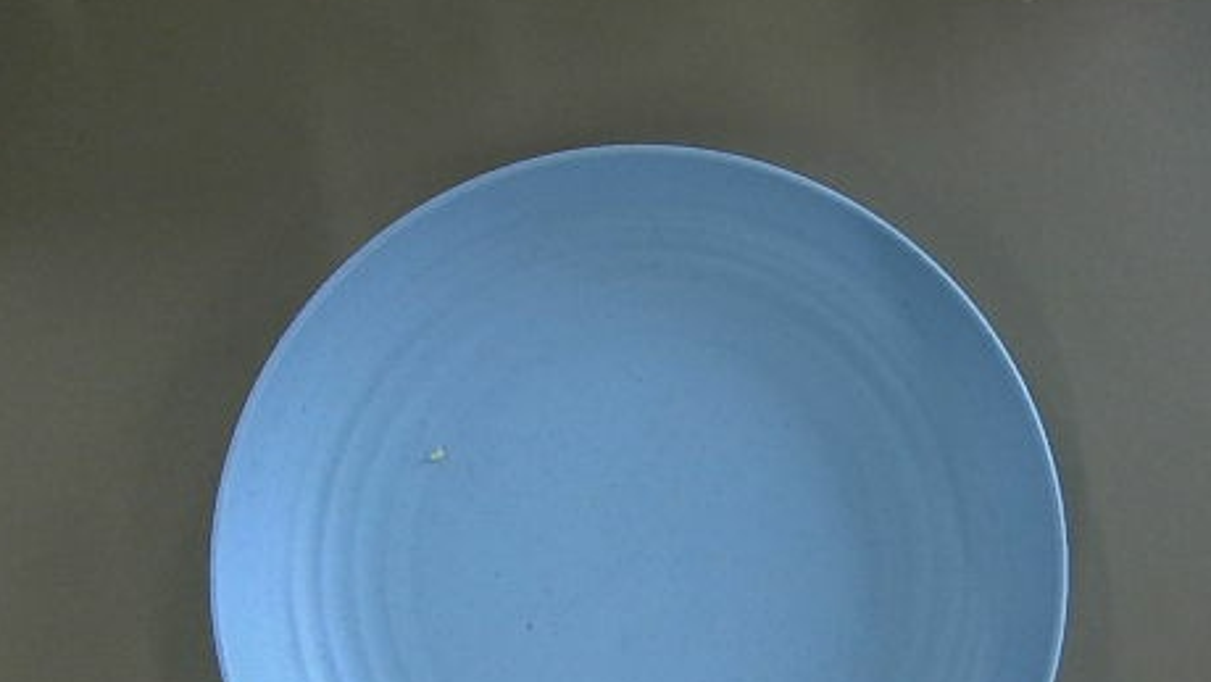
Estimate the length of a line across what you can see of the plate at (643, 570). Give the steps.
Actual size ≈ 22.9 cm
Opposite edges: (211, 574), (1067, 574)
Size in the image = 1067 - 211 = 856 px
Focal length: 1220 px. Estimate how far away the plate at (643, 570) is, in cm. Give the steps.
Depth = focal length * actual size / size in the image = 1220 * 22.9 / 856 = 32.6 cm
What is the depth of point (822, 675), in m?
0.35
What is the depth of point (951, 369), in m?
0.35
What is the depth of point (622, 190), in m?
0.34
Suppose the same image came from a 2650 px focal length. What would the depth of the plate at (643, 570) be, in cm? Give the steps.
Depth = focal length * actual size / size in the image = 2650 * 22.9 / 856 = 70.9 cm
